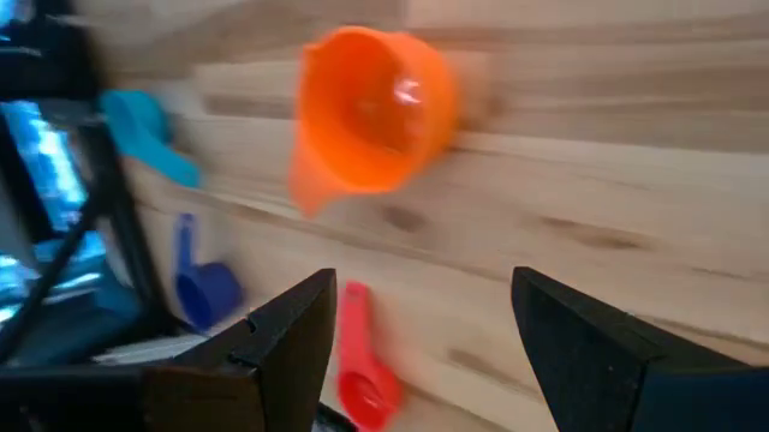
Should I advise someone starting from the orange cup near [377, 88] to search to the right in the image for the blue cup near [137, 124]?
no

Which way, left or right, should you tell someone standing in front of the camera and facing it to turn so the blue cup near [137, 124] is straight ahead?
right

